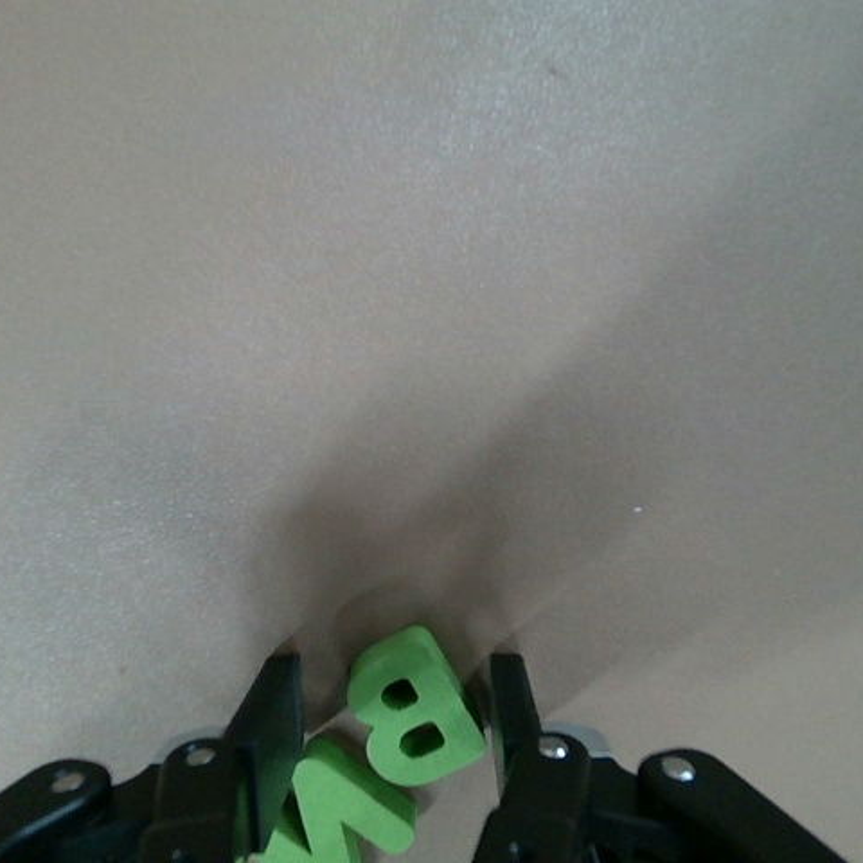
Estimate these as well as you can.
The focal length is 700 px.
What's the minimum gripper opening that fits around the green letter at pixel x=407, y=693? 0.9 inches
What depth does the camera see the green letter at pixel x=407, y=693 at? 6.0 inches
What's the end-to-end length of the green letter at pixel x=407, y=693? 1.2 inches
